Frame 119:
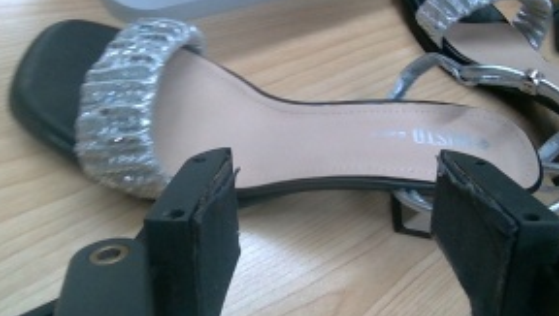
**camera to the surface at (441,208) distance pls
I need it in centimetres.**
10.8 cm

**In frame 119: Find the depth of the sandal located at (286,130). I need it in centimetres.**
21.0 cm

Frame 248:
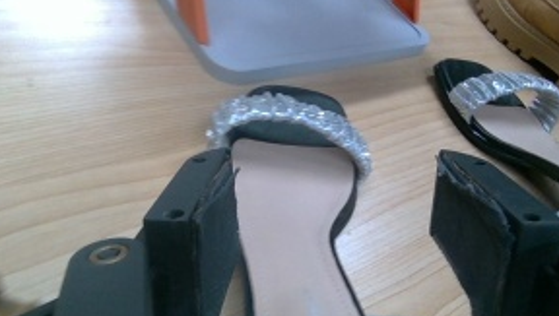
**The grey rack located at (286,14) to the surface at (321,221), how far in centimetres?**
21.7 cm

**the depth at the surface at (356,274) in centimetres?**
22.9 cm

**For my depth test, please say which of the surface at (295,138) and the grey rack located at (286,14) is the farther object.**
the grey rack located at (286,14)

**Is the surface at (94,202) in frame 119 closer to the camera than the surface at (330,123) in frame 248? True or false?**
true

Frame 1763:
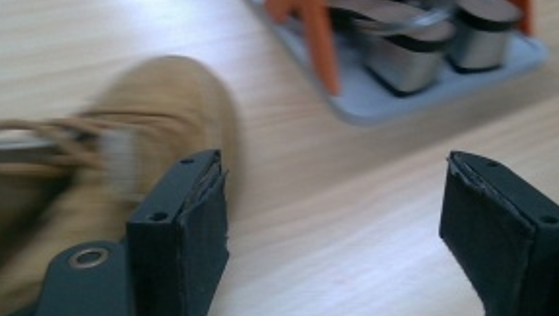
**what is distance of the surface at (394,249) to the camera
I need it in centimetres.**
27.2 cm

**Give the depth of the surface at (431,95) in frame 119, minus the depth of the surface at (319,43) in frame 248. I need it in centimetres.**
-7.4 cm

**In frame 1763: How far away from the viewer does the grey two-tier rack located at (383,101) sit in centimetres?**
35.0 cm

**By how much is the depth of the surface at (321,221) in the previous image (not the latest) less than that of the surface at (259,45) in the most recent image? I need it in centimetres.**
18.9 cm

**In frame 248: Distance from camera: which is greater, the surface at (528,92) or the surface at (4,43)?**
the surface at (528,92)

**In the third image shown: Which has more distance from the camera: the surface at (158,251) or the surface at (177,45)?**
the surface at (177,45)

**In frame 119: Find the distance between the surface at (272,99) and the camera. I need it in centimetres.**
22.6 cm

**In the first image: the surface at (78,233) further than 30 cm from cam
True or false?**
false

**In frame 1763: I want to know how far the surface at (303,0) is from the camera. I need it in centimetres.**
34.5 cm

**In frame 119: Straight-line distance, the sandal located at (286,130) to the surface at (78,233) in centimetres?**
10.2 cm

